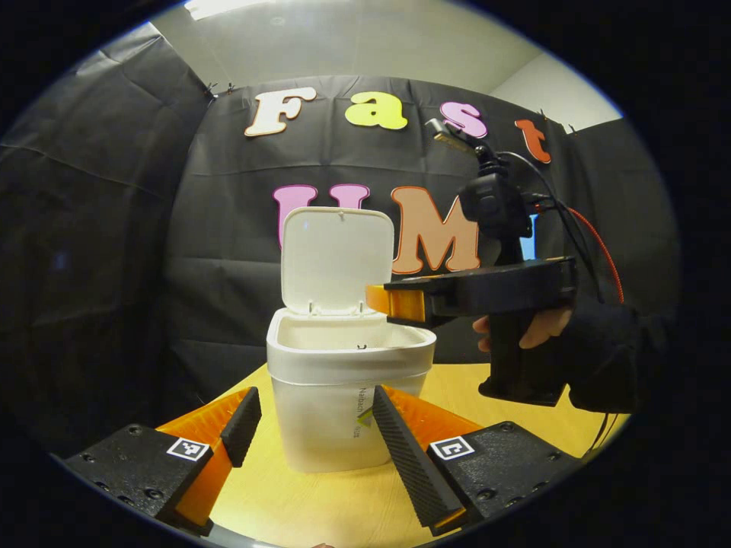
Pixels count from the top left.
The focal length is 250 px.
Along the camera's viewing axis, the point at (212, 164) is sixty-six centimetres out.
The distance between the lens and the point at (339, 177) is sixty-eight centimetres.
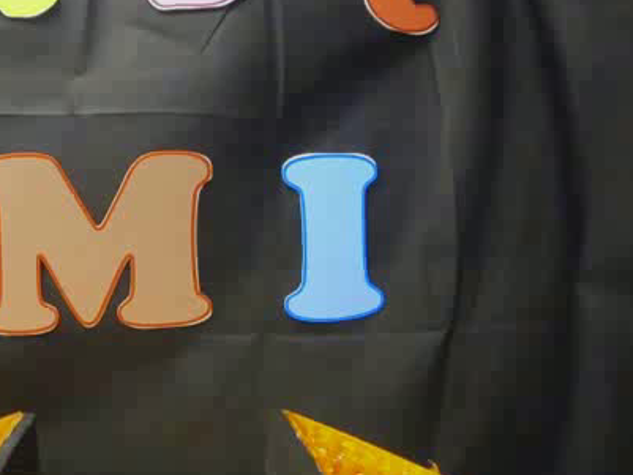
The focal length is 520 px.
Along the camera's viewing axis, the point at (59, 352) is sixty-seven centimetres out.
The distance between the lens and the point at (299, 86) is seventy-nine centimetres.
